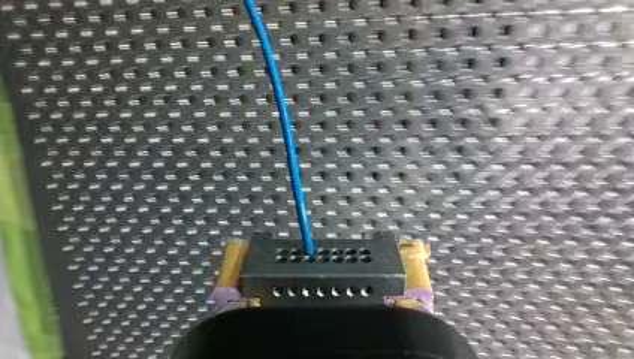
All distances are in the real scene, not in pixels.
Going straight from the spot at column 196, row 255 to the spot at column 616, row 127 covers 333 mm.
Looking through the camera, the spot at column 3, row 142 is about 374 mm away.
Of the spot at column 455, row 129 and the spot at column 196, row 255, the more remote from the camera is the spot at column 196, row 255.
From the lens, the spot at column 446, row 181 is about 334 mm away.
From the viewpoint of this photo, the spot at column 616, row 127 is 303 mm away.
